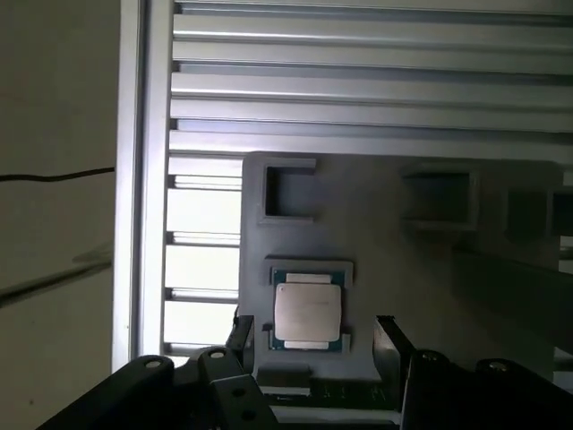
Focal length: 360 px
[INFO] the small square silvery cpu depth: 9 in
